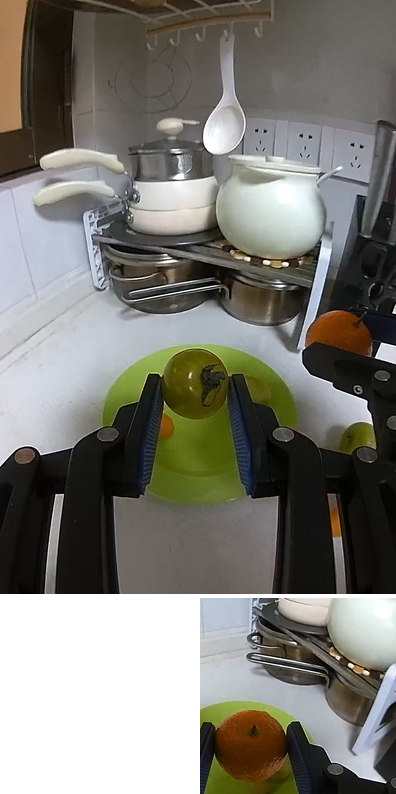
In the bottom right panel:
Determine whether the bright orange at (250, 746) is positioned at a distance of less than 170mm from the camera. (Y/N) Y.
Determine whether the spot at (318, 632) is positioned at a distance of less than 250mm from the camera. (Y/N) N.
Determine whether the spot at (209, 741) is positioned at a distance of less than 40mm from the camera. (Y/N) N.
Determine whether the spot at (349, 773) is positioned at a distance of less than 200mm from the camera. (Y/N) Y.
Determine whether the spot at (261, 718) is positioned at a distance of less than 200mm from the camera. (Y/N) Y.
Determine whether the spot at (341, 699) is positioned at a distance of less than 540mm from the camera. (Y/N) Y.
